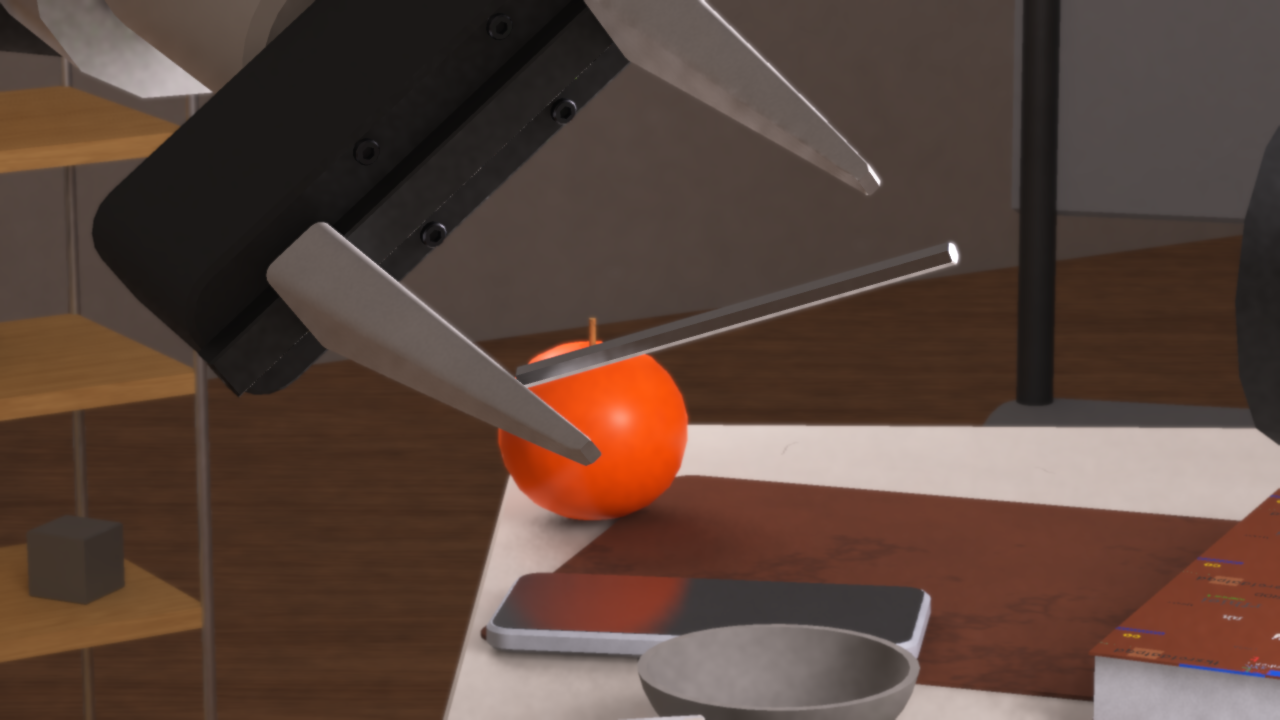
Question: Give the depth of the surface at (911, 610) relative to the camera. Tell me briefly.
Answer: Roughly 140cm from the viewpoint.

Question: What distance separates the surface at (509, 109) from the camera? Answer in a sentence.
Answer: Its depth is about 77cm.

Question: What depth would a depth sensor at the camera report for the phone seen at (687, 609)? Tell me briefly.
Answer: About 140cm.

